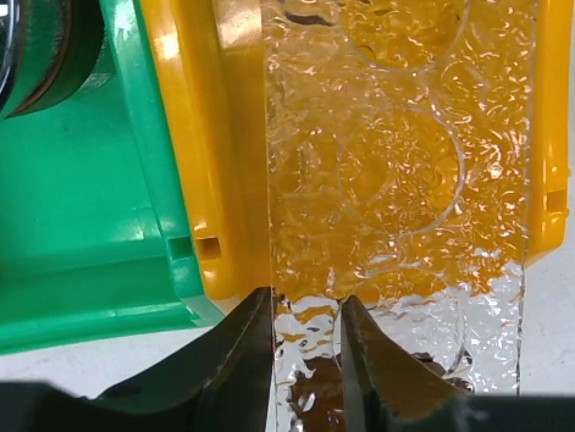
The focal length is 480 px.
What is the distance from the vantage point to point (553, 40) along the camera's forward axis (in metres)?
0.14

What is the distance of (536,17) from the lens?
0.13 meters

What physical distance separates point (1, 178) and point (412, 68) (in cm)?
18.6

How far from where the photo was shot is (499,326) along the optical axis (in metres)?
0.14

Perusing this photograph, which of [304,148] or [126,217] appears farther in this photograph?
[126,217]

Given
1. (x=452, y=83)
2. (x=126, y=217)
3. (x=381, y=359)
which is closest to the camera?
(x=381, y=359)

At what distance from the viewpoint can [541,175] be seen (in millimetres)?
144

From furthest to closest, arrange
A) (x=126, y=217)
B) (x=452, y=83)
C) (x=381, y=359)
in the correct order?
1. (x=126, y=217)
2. (x=452, y=83)
3. (x=381, y=359)

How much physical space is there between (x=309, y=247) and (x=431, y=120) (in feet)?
0.16

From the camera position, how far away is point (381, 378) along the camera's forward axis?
79mm

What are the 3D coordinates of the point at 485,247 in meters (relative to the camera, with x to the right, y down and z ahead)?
(0.058, 0.009, 0.137)

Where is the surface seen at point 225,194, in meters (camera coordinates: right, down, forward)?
(-0.018, -0.006, 0.147)

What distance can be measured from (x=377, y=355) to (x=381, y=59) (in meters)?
0.08

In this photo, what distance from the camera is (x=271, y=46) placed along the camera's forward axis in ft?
0.42

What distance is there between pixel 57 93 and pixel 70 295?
99 millimetres

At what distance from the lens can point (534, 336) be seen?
0.26m

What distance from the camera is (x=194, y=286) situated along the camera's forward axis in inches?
6.22

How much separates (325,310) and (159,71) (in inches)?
3.17

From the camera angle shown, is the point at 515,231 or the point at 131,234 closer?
the point at 515,231

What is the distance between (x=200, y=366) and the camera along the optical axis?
8.6cm

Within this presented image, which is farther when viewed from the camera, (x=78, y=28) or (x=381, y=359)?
(x=78, y=28)

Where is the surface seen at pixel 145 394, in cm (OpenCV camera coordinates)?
(-2.1, 2.6, 7.0)

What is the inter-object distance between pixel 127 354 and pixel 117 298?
6.6cm
